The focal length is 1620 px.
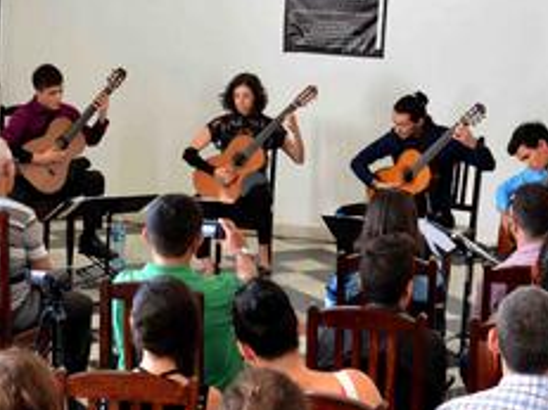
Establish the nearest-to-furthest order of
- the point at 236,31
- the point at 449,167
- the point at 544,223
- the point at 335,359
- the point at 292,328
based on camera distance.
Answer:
the point at 292,328, the point at 335,359, the point at 544,223, the point at 449,167, the point at 236,31

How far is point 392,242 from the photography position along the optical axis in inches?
187

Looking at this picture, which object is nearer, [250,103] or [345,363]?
[345,363]

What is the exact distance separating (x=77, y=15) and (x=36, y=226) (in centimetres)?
499

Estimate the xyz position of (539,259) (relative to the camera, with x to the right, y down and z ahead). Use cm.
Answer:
(82, 17, 503)

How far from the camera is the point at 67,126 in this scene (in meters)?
9.50

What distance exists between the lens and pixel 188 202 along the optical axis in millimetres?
5067

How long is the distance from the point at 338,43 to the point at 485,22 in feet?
3.12

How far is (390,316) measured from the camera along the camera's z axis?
4544 mm

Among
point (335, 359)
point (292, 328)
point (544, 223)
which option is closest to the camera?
point (292, 328)

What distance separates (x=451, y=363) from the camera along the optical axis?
7.41m

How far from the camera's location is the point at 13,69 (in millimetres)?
11173

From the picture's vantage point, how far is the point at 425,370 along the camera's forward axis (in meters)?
4.62

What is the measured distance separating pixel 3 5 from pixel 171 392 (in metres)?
7.89

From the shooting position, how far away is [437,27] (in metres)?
10.5

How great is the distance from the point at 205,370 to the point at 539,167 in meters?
3.51

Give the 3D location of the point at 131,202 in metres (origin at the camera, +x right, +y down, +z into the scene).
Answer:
(-0.65, -0.01, 7.37)

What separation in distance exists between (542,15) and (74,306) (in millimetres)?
4827

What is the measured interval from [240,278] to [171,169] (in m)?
5.75

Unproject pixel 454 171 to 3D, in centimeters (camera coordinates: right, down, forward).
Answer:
(101, -18, 917)

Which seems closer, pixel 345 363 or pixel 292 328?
pixel 292 328

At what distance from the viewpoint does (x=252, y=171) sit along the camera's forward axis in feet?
30.5

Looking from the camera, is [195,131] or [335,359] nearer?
[335,359]
